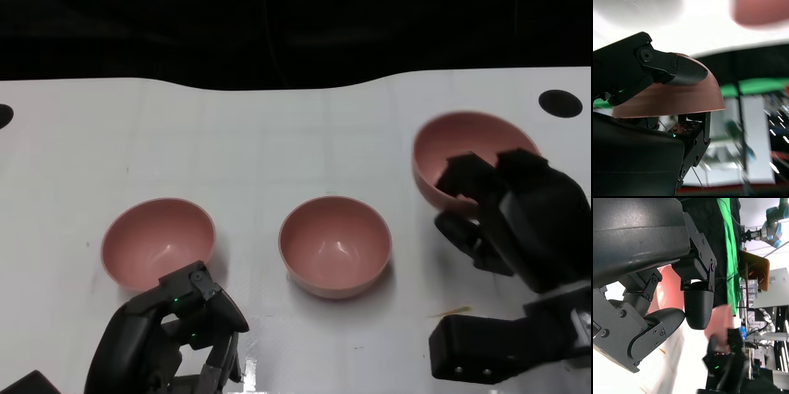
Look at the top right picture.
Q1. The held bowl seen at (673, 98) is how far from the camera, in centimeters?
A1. 11.9 centimeters

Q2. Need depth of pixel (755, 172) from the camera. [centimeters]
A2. 167.1 centimeters

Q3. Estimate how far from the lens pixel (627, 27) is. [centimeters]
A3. 27.8 centimeters

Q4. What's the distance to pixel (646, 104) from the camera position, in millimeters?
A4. 117 millimeters

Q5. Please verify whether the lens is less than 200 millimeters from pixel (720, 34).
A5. no

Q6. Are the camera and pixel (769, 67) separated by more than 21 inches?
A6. yes

